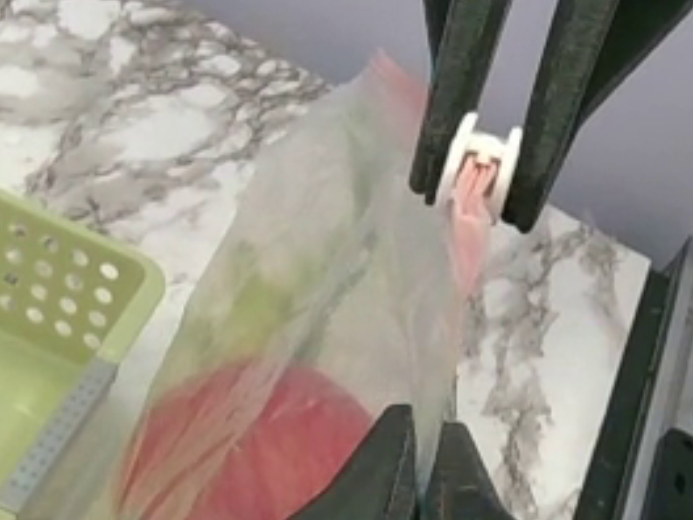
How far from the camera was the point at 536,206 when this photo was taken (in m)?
0.153

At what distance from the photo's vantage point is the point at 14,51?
2.267 feet

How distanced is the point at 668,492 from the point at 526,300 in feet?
0.532

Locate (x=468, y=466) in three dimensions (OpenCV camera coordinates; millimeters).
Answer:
(14, 24, 118)

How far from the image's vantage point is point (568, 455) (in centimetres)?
58.5

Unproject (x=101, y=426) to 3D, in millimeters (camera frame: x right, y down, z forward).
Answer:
(-117, 81, 506)

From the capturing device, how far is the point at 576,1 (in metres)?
0.146

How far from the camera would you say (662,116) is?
28.78 inches

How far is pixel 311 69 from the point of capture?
819mm

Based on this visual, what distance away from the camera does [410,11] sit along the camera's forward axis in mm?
764

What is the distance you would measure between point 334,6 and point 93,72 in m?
0.189

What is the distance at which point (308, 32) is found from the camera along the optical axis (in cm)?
80.3

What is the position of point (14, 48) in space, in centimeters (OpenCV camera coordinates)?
(-21.0, -13.4, 69.3)

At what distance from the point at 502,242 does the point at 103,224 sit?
0.267 meters

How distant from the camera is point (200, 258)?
609mm
